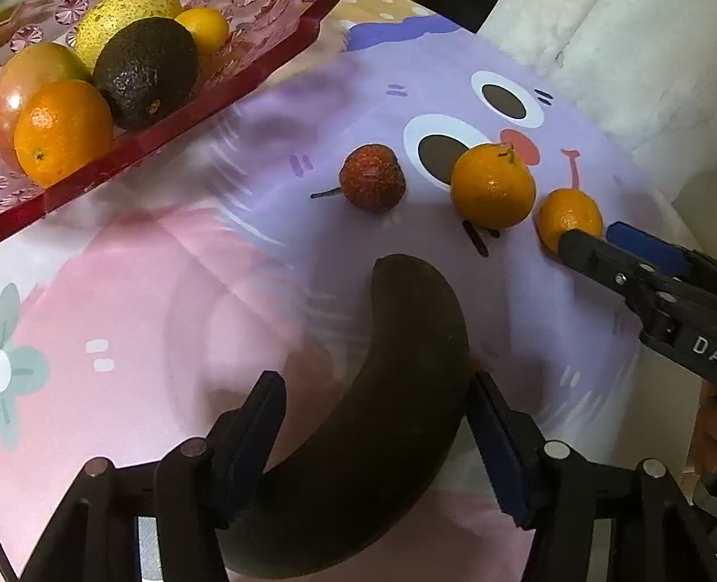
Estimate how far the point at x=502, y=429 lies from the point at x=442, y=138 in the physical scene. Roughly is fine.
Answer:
17 centimeters
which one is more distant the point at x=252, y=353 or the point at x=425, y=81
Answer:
the point at x=425, y=81
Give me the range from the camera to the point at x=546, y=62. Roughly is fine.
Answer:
25 centimeters
